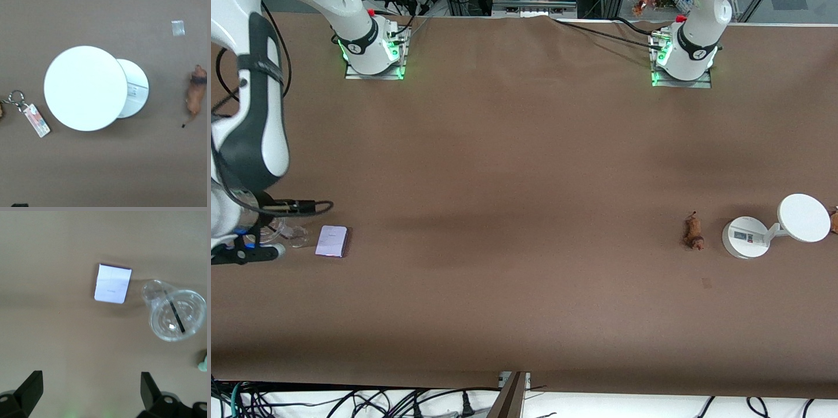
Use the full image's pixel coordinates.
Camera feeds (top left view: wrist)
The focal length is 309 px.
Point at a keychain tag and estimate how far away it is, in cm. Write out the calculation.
Position in the image: (36, 120)
Edge pixels: (27, 106), (46, 134)
Apparent span = √((46 − 27)² + (134 − 106)²) = 34 px
Real span ≈ 7.3 cm
Depth = focal length × real span / apparent span = 309 × 7.3 / 34 = 66.3 cm
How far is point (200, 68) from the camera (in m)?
0.58
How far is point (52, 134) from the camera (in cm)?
66.0
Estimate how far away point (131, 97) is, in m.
0.62
